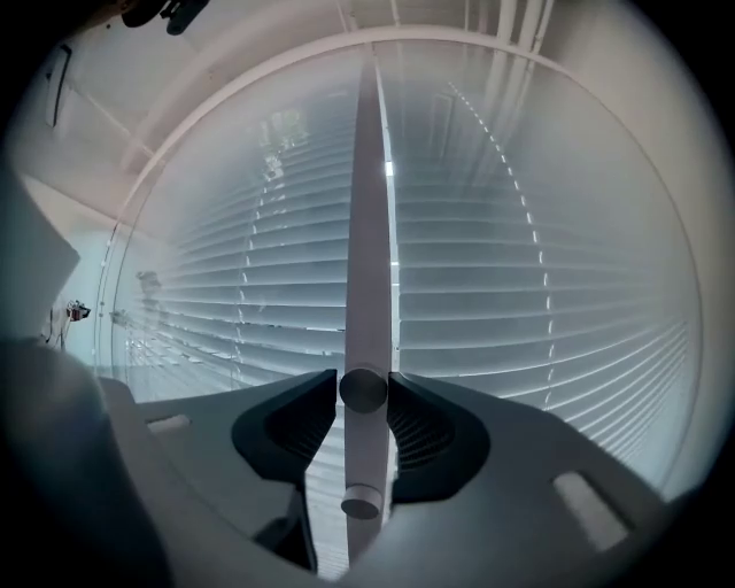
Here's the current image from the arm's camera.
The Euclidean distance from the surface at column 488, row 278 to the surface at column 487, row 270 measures 8mm.
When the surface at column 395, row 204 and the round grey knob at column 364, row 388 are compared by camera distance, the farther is the surface at column 395, row 204.
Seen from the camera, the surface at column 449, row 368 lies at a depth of 136mm.
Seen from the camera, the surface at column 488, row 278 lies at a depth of 143mm.
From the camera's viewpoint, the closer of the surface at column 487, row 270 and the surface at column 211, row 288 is the surface at column 487, row 270.
